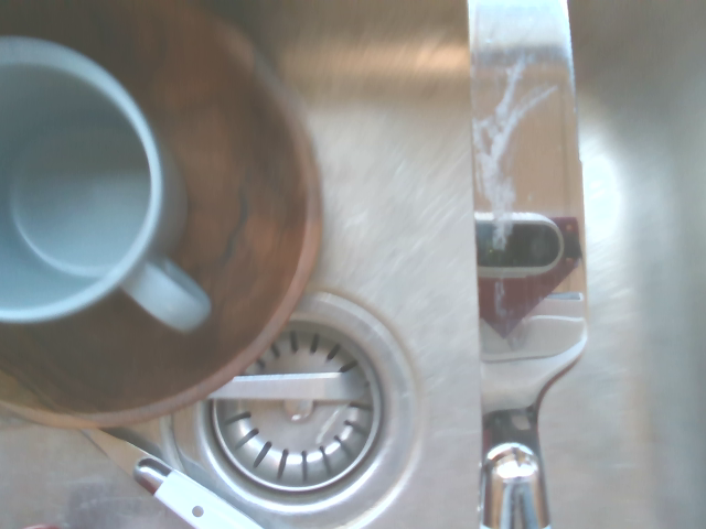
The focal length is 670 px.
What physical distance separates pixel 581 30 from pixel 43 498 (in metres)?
0.323

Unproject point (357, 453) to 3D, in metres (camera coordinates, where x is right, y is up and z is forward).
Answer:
(0.002, -0.091, 0.312)

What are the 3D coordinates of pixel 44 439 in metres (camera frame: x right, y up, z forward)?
(-0.138, -0.081, 0.301)

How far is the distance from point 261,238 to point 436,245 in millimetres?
81

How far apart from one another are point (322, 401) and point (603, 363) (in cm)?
13.1

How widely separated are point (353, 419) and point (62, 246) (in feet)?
0.494

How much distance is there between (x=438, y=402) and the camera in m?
0.310

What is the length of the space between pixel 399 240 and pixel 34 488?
0.648ft

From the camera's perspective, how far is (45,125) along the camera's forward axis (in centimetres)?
28.4

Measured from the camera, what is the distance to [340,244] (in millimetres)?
312

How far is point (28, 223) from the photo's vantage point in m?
0.291

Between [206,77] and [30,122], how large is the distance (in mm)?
74

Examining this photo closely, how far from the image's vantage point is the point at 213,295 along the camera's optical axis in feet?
0.961

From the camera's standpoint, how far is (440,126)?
0.312m

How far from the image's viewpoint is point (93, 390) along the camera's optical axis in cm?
27.2

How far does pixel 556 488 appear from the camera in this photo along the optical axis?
30.8cm

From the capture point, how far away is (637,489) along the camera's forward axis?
0.308 meters

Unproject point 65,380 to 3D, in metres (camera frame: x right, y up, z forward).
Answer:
(-0.118, -0.050, 0.275)
